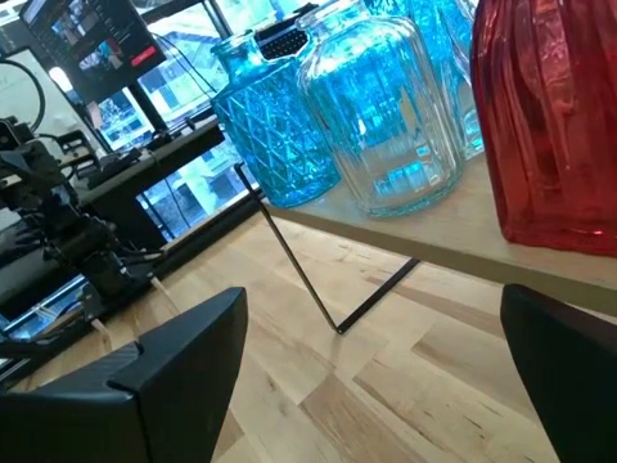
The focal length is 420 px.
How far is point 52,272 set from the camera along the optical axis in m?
0.987

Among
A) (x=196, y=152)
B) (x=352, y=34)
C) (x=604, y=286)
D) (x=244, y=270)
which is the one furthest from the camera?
(x=196, y=152)

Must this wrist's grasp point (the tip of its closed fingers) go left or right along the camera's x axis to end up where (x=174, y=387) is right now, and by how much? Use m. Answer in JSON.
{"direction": "left", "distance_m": 0.040}

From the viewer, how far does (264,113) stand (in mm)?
258

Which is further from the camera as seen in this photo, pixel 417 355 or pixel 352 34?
pixel 417 355

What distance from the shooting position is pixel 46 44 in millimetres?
1353

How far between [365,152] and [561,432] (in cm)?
13.7

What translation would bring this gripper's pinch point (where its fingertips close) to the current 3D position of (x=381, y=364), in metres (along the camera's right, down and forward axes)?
(0.040, 0.087, 0.218)

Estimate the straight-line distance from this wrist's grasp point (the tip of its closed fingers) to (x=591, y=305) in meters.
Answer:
0.066

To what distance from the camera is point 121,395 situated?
2.26 inches

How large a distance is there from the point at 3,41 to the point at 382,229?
3.703 metres

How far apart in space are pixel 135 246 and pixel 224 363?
1108 millimetres

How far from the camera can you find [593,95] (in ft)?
0.326

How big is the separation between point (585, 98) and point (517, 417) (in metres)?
0.207

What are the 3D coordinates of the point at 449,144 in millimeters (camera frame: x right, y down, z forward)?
(67, -42, 195)

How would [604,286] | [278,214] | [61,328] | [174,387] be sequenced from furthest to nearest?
[61,328] > [278,214] > [604,286] > [174,387]

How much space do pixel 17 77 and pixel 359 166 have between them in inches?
130.16

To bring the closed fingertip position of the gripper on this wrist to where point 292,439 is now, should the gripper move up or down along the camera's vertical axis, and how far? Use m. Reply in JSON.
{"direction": "down", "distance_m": 0.135}

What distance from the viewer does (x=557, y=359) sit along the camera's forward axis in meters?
0.079

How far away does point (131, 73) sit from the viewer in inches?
47.34

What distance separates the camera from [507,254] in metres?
0.140

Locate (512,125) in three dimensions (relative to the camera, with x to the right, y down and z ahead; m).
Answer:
(0.060, -0.031, 0.119)

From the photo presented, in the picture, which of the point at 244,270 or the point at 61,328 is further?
the point at 61,328

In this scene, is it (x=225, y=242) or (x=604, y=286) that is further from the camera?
(x=225, y=242)

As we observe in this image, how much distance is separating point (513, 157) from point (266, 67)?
17.5 cm

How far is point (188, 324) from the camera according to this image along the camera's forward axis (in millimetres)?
82

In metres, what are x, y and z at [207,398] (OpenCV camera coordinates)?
(-0.020, 0.032, 0.082)
